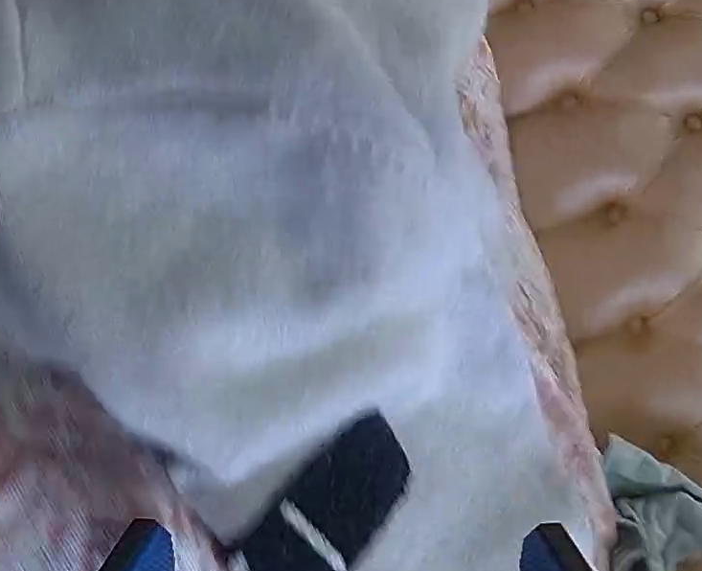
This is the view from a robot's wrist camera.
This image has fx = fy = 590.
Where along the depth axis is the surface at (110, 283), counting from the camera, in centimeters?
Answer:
I'd estimate 9.9 cm.
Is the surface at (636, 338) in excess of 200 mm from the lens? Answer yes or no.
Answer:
Yes.
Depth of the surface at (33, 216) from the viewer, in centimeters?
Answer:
9.1 cm.
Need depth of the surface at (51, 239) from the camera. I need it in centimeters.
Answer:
The camera is 9.3 cm from the surface at (51, 239).
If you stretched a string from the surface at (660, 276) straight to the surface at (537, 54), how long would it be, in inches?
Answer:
About 11.0 in.
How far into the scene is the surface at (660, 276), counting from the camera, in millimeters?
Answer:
It's about 562 mm away.
